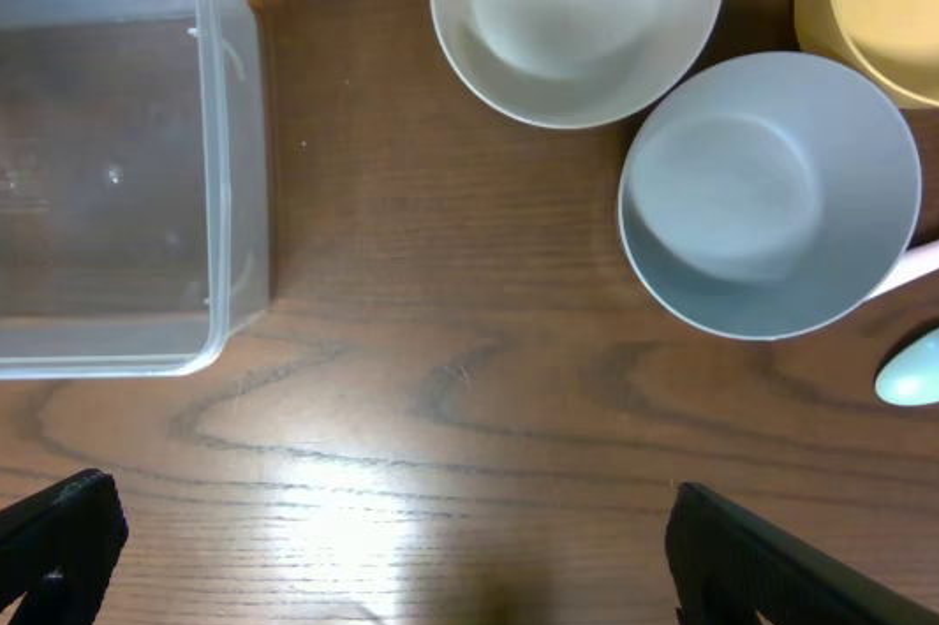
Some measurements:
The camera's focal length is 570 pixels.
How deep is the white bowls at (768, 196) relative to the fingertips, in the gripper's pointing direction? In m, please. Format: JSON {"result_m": 0.208}
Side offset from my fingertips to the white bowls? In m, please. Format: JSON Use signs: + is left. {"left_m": -0.187}
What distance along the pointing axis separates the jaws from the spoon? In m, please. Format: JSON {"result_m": 0.168}
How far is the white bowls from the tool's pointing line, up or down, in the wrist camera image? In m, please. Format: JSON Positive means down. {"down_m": -0.008}
